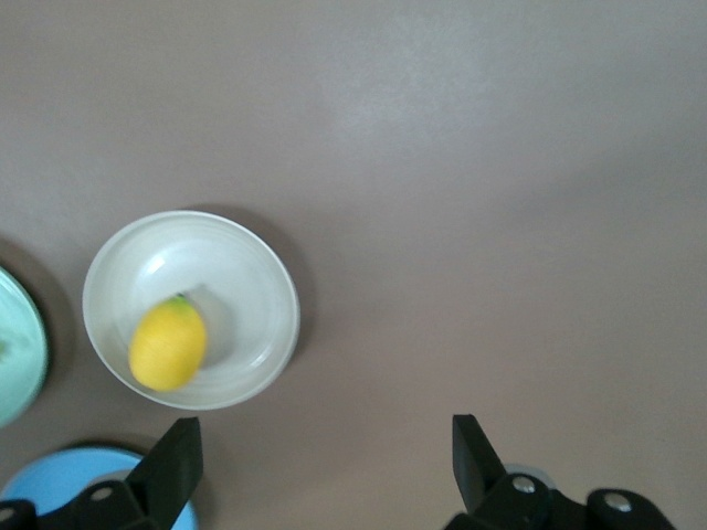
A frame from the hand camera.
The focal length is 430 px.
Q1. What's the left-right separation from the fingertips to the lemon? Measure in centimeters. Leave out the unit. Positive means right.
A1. -14

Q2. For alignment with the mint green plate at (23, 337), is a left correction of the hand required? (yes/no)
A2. yes

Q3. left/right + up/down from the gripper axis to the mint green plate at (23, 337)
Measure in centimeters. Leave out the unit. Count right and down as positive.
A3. [-31, 4]

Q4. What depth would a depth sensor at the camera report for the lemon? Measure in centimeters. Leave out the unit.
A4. 35

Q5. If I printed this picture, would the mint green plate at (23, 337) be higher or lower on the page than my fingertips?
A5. higher

